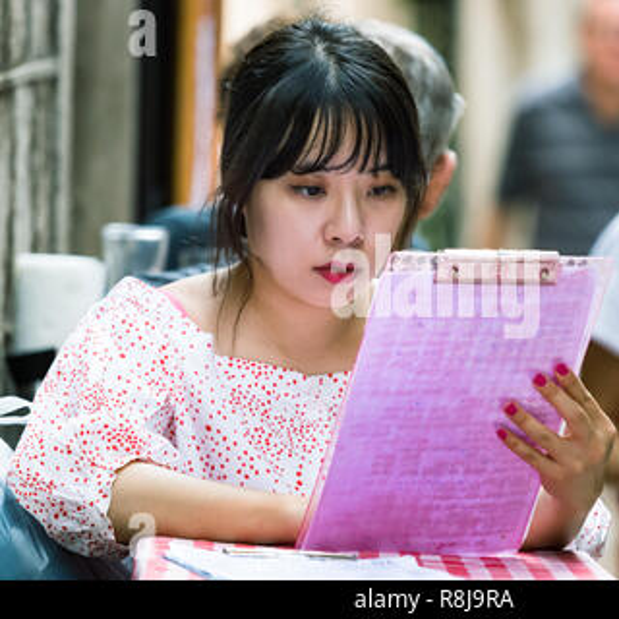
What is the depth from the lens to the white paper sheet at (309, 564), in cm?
312.2
